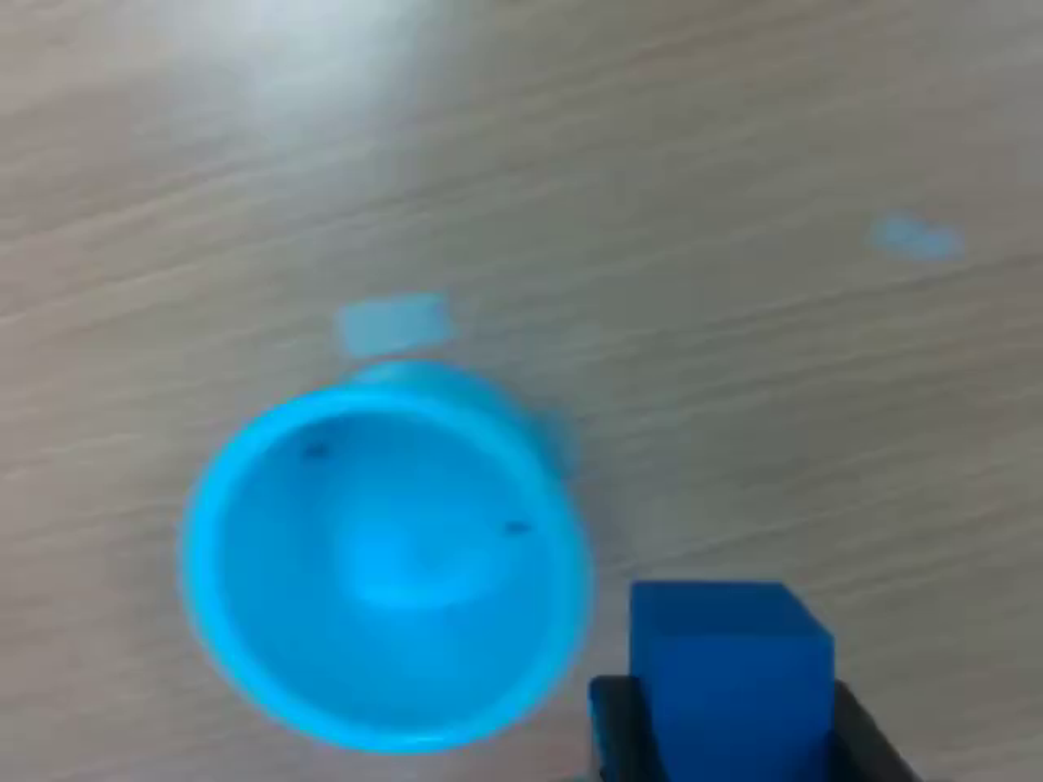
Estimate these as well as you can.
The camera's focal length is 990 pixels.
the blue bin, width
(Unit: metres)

0.104 meters

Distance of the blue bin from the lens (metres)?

0.326 meters

